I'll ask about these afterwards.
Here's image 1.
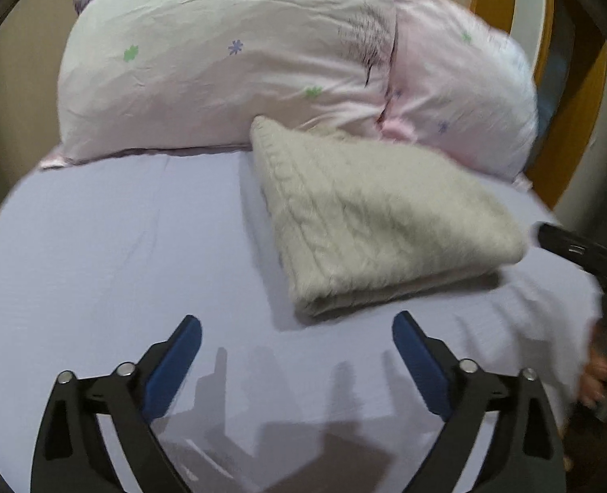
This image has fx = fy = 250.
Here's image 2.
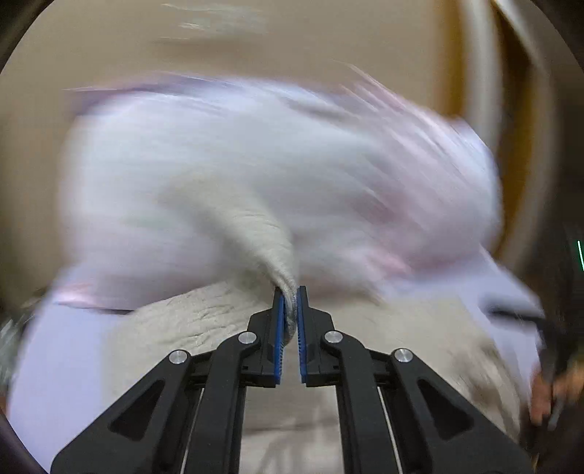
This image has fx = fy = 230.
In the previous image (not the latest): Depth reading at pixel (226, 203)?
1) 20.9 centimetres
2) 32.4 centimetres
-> 1
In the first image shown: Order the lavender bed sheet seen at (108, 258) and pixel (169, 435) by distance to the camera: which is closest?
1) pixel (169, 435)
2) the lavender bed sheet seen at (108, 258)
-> 1
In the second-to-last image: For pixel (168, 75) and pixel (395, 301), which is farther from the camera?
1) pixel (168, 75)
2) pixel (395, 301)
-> 1
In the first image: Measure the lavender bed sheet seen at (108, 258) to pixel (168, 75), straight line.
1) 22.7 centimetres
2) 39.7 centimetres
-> 1
